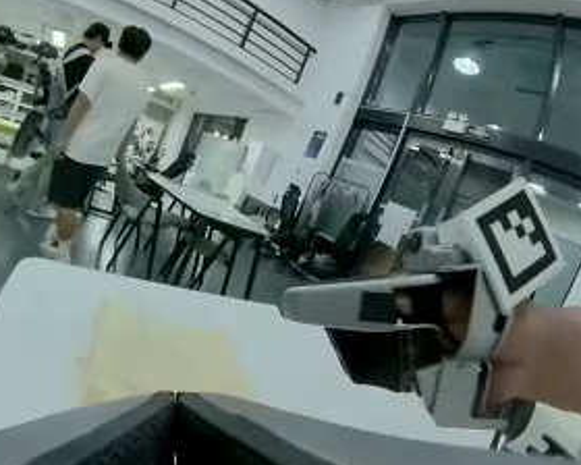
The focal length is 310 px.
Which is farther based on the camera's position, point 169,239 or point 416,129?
point 416,129

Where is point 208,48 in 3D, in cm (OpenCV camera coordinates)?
(-108.0, -283.1, 433.4)

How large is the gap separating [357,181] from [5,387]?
502.1 cm

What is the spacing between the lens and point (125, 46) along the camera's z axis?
1.680 m

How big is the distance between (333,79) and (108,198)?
13.531ft

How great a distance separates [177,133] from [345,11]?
14.977 ft

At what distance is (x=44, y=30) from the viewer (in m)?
3.788

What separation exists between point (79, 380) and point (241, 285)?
3.109 metres

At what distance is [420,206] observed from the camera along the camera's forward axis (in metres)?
4.255

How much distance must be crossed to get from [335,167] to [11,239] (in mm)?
4676

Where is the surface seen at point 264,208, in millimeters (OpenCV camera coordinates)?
(-426, -406, 5410)

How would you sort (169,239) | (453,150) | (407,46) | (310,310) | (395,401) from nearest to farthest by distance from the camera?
(310,310) < (395,401) < (169,239) < (453,150) < (407,46)

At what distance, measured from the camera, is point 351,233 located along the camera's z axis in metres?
4.327

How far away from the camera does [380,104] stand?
5.147m

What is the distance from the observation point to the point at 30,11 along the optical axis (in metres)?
3.105

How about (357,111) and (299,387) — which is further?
(357,111)

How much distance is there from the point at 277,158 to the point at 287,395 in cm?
555.2

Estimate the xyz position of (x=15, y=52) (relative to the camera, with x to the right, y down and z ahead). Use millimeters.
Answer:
(-3278, -2437, 2649)

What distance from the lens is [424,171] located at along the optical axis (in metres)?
4.299

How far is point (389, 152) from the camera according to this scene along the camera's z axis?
4771mm

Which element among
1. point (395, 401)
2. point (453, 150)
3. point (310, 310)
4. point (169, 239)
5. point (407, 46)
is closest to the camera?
point (310, 310)

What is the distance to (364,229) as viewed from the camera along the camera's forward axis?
185.83 inches

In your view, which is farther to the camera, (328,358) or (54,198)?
(54,198)
